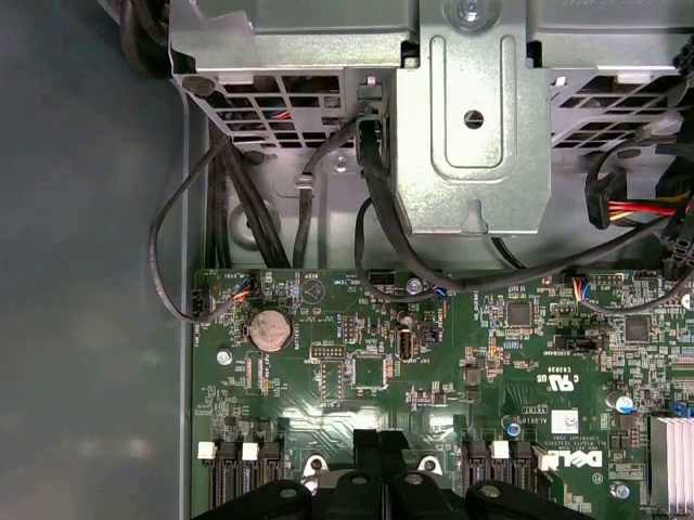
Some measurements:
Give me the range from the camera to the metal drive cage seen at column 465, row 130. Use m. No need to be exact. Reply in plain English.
The metal drive cage seen at column 465, row 130 sits 0.13m from the camera.
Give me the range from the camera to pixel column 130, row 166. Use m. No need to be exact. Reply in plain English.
Pixel column 130, row 166 sits 0.16m from the camera.
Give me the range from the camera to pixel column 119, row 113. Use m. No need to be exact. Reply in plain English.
Pixel column 119, row 113 sits 0.15m from the camera.
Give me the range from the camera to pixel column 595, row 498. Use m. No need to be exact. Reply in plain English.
Pixel column 595, row 498 sits 0.21m from the camera.
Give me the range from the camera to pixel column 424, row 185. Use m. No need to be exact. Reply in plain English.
Pixel column 424, row 185 sits 0.13m from the camera.
